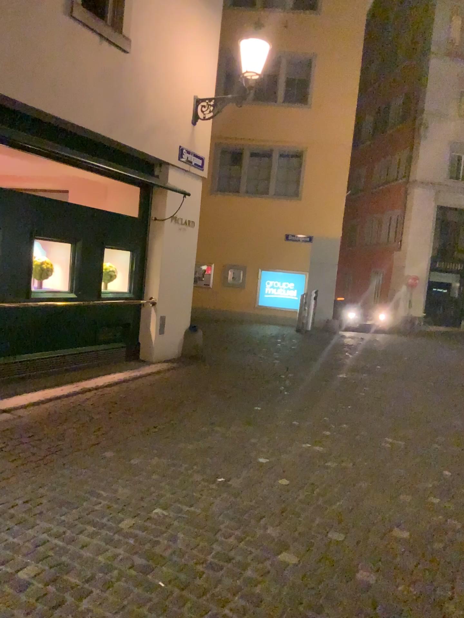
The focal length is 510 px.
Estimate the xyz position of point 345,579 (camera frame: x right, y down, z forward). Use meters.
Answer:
(0.59, 1.42, 2.63)

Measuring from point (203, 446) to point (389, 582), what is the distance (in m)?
2.04

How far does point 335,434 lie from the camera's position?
191 inches

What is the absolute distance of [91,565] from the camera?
256 centimetres

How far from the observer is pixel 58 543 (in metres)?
2.75

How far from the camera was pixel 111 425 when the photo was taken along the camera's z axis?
4.83 metres

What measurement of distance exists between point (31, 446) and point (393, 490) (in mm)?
2834

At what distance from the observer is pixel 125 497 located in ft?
10.9

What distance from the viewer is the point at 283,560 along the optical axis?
274 cm

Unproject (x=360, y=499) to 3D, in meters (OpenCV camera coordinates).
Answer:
(0.89, 1.37, 3.56)

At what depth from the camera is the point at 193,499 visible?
3.35 metres

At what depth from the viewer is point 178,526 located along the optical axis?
9.81ft

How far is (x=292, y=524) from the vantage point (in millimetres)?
3135

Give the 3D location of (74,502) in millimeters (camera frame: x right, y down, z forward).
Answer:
(-980, 1256, 3225)
